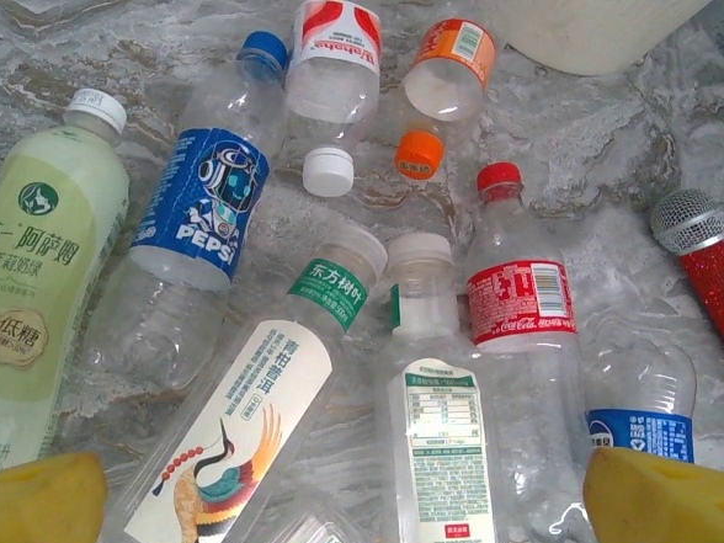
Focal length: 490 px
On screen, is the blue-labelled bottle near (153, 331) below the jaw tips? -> no
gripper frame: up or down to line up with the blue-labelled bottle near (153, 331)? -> down
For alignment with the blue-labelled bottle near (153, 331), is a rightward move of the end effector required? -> no
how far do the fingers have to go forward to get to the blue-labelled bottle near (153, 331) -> 135 mm
